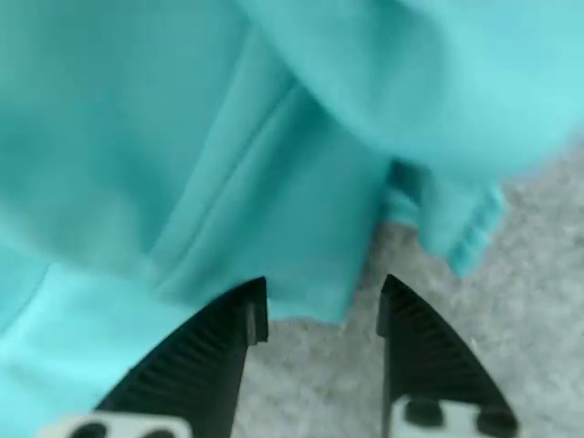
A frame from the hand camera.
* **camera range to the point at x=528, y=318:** 13.9 cm
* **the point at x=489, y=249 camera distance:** 12.8 cm
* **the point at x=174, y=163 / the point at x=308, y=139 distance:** 3.8 cm
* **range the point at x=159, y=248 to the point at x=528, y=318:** 12.2 cm
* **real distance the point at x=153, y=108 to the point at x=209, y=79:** 1.7 cm
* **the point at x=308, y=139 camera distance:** 11.1 cm
